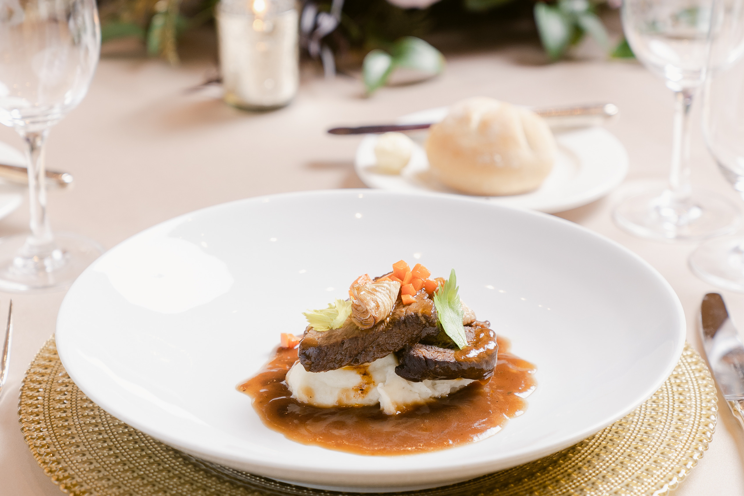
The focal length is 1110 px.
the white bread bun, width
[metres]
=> 0.076 m.
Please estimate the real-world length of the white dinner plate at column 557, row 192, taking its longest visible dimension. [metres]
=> 0.166 m.
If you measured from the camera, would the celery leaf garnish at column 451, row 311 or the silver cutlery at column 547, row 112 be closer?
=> The celery leaf garnish.
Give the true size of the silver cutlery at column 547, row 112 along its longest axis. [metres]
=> 0.191 m.
